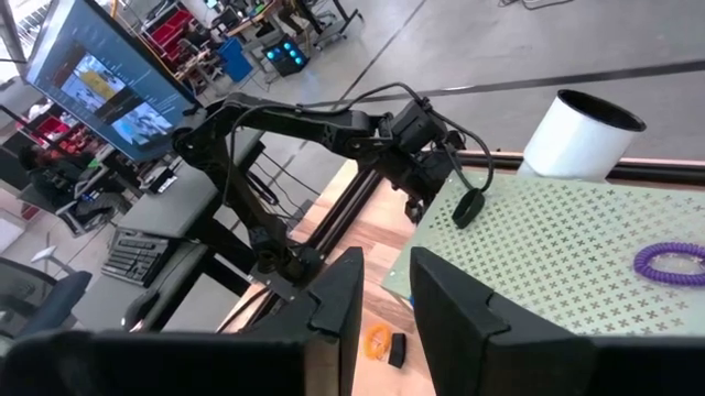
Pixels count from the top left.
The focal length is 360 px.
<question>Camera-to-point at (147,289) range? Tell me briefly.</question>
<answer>Approximately 1.038m.</answer>
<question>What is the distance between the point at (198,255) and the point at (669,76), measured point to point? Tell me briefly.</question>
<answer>Close to 2.185m.</answer>
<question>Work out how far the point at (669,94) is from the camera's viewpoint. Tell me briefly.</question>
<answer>Approximately 1.625m.</answer>
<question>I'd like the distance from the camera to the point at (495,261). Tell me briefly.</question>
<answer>The depth is 0.421m.</answer>
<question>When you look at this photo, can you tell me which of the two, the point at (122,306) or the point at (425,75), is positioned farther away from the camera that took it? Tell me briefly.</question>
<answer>The farther one is the point at (425,75).</answer>
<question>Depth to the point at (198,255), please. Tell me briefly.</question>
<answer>It's about 1.035m away.</answer>
